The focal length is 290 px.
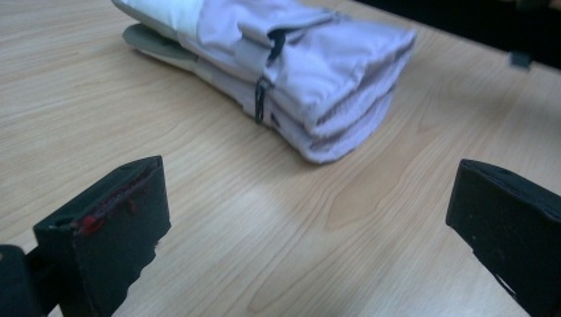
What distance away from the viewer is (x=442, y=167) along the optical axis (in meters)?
0.204

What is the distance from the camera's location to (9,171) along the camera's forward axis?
0.169 metres

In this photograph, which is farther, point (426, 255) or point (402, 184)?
point (402, 184)

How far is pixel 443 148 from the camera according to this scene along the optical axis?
0.220 metres

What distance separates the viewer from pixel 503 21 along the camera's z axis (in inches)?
15.12

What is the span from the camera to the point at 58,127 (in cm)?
19.8

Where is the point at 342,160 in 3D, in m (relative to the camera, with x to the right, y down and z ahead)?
(0.043, 0.001, 0.200)

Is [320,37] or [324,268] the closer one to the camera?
[324,268]

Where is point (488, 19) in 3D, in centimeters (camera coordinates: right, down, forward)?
(28.8, -19.3, 39.3)

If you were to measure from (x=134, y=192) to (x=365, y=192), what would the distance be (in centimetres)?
14.4

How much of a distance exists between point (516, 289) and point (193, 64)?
0.753ft

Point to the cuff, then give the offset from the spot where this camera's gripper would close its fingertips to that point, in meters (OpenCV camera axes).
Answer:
[343, 93], offset (0.025, -0.044, 0.046)

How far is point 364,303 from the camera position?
0.439 ft

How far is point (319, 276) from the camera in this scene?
141 mm

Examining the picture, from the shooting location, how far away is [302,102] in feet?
0.509

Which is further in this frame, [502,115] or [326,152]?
[502,115]

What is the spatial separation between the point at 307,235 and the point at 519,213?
103 millimetres

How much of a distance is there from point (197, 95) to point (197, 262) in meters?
0.146
